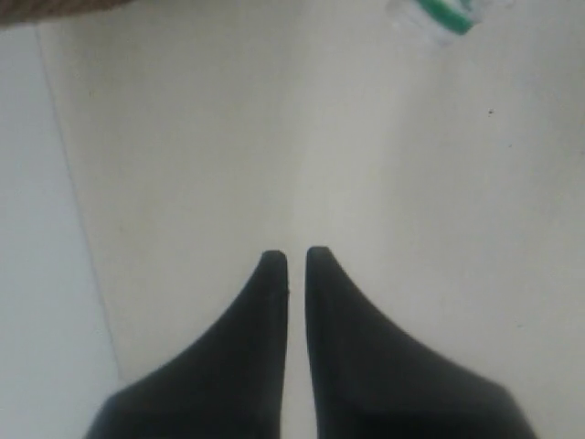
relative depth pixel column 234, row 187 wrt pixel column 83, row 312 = -0.140 m.
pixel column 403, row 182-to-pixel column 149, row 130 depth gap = 0.101 m.
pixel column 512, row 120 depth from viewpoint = 0.197 m.
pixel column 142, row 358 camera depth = 0.462 m.
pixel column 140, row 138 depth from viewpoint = 0.345 m.
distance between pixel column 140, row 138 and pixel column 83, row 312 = 0.207 m.
